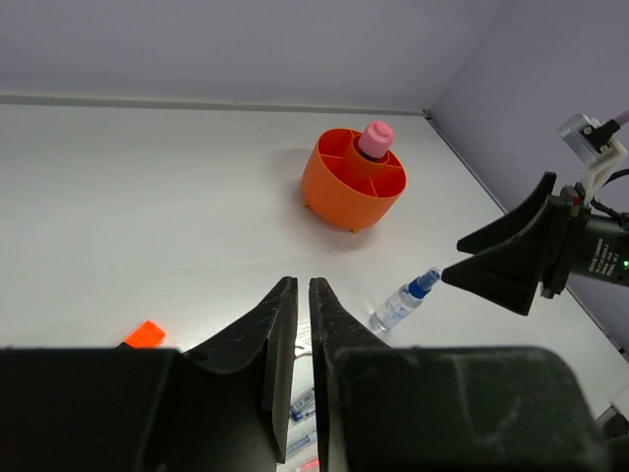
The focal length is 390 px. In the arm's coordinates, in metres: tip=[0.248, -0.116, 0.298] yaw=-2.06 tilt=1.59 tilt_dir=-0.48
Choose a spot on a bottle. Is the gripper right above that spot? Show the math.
Bottle: pixel (407, 299)
Where the gripper would land: (199, 448)
Error right in the picture ≈ 0.205 m
Error up in the picture ≈ 0.162 m
Picture right, in the arm's axes = (cos(yaw), sin(yaw)) = (cos(-2.06), sin(-2.06)) = (-0.470, -0.883)
Picture up, in the arm's axes = (-sin(yaw), cos(yaw)) = (0.883, -0.470)
Move = error right × picture right + error up × picture up = 0.205 × (-0.470, -0.883) + 0.162 × (0.883, -0.470) = (0.047, -0.257) m
Goal = tip + move = (0.248, -0.116) + (0.047, -0.257) = (0.295, -0.373) m
Distance to move = √(0.047² + (-0.257)²) = 0.261 m
Lined up (within 0.02 m)? 0.261 ≥ 0.02, so no
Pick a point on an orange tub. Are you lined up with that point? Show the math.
Orange tub: pixel (350, 189)
Where the gripper would land: (199, 448)
Error right in the picture ≈ 0.131 m
Error up in the picture ≈ 0.312 m
Picture right, in the arm's axes = (cos(yaw), sin(yaw)) = (cos(-2.06), sin(-2.06)) = (-0.470, -0.883)
Picture up, in the arm's axes = (-sin(yaw), cos(yaw)) = (0.883, -0.470)
Move = error right × picture right + error up × picture up = 0.131 × (-0.470, -0.883) + 0.312 × (0.883, -0.470) = (0.214, -0.262) m
Goal = tip + move = (0.248, -0.116) + (0.214, -0.262) = (0.462, -0.378) m
Distance to move = √(0.214² + (-0.262)²) = 0.338 m
Lined up (within 0.02 m)? 0.338 ≥ 0.02, so no
